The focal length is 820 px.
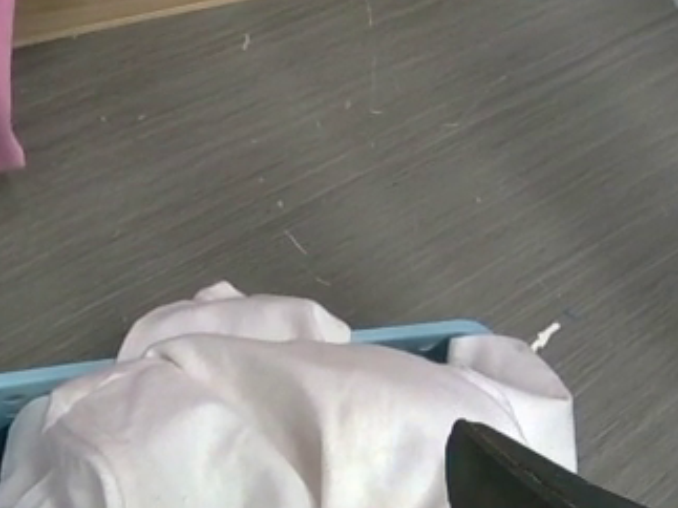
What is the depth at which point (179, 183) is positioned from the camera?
0.45 metres

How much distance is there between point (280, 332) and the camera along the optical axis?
0.33 meters

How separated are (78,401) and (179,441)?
3.9 centimetres

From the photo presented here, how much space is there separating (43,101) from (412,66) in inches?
9.16

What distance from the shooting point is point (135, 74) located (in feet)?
1.55

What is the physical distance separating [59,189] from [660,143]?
1.295ft

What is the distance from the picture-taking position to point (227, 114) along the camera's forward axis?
482 millimetres

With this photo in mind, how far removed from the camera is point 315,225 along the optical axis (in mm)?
466

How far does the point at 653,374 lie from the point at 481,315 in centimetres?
10.9

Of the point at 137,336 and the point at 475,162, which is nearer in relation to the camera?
the point at 137,336

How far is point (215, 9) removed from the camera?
51.5 cm

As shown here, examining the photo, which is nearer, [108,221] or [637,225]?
[108,221]

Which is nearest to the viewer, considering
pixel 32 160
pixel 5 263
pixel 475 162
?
pixel 5 263

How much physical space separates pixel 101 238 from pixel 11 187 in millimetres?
54

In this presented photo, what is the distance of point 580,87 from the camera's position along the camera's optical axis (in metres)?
0.59

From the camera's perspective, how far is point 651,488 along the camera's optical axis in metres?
0.46

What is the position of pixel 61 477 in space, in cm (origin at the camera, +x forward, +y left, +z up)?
(22.0, 7.8, -6.3)

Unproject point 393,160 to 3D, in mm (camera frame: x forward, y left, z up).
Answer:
(506, -31, 54)

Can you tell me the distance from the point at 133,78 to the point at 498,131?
23.0 cm

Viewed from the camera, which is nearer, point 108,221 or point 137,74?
point 108,221

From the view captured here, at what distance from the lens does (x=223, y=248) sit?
1.444 ft

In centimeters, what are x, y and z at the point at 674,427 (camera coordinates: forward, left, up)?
(48.5, -18.8, -9.9)

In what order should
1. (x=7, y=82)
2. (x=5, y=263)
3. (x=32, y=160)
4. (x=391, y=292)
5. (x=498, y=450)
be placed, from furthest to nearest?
(x=391, y=292)
(x=32, y=160)
(x=5, y=263)
(x=7, y=82)
(x=498, y=450)
